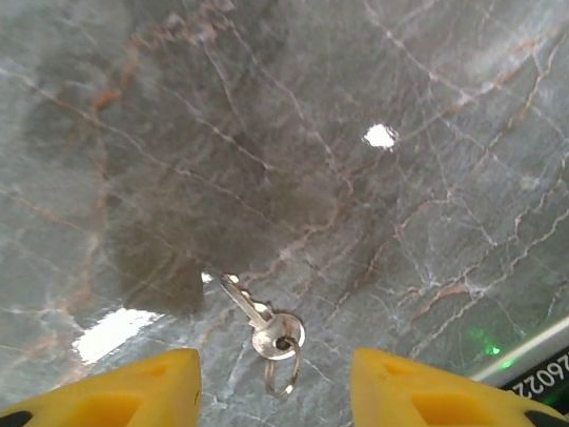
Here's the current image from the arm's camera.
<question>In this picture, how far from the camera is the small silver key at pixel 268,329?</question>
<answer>10.9 centimetres</answer>
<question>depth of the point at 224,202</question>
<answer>9.3 centimetres</answer>
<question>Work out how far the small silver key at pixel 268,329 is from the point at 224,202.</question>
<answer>3.8 centimetres</answer>
